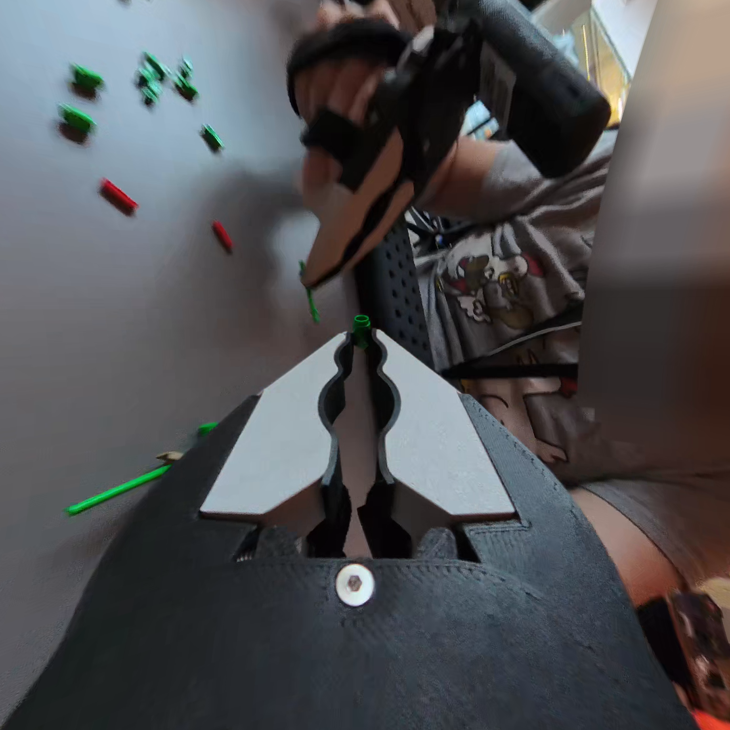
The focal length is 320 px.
Camera distance of the spot at pixel x=456, y=175? In mm, please. 385 mm
Out of the spot at pixel x=198, y=494 and the spot at pixel x=184, y=438, which is closer in? the spot at pixel x=198, y=494
Depth estimate for the spot at pixel x=192, y=715, please. In mm, please. 39 mm
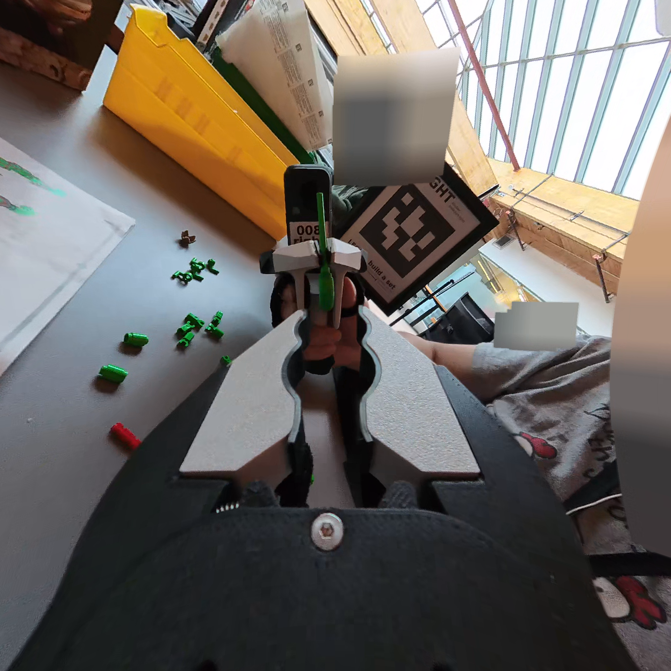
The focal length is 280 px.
Camera distance of the spot at pixel x=536, y=484? In mm, please. 61 mm
Out of the spot at pixel x=86, y=108 and the spot at pixel x=29, y=400, which is closer in? the spot at pixel x=29, y=400
Depth estimate for the spot at pixel x=216, y=223, please. In mm, please. 364 mm
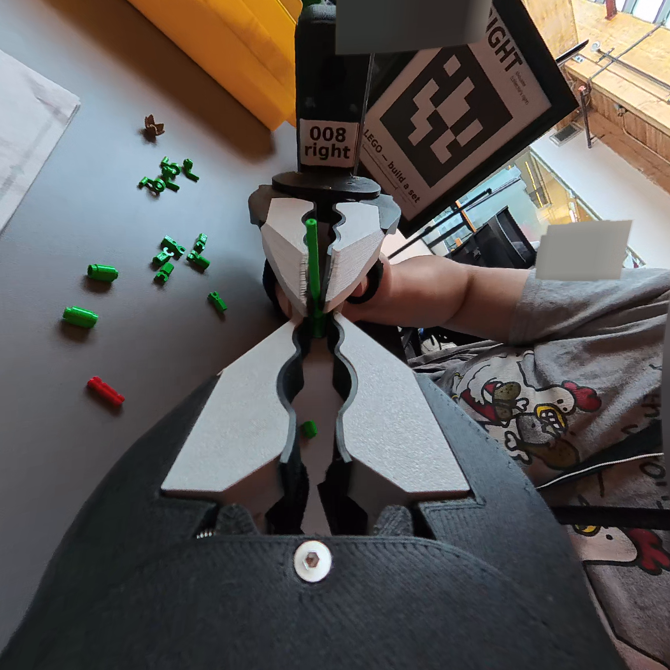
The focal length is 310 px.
Camera distance of the spot at pixel x=37, y=185? In mm, please. 150 mm
Out of the spot at pixel x=44, y=563 and the spot at pixel x=55, y=32, which is closer in? the spot at pixel x=44, y=563
Depth estimate for the spot at pixel x=201, y=485, please. In mm, please. 63 mm
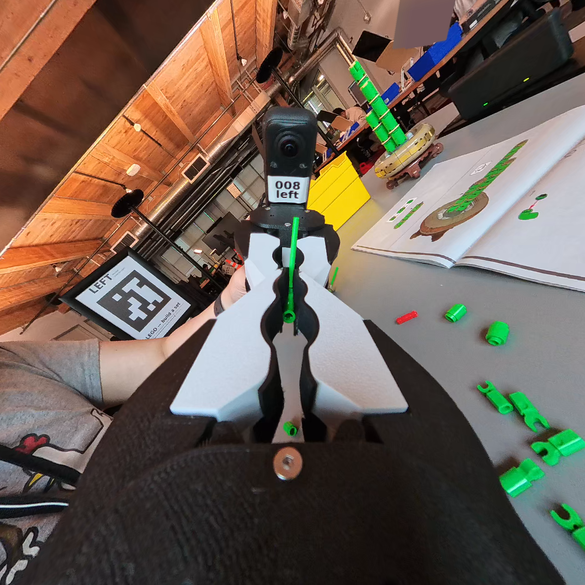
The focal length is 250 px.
Camera distance of the spot at pixel x=32, y=200? In mm, please. 2391 mm
Out of the spot at pixel x=316, y=151 and the spot at pixel x=533, y=121, which is closer in? the spot at pixel x=533, y=121
Depth estimate for the spot at pixel x=228, y=412, please. In mm, please. 64 mm
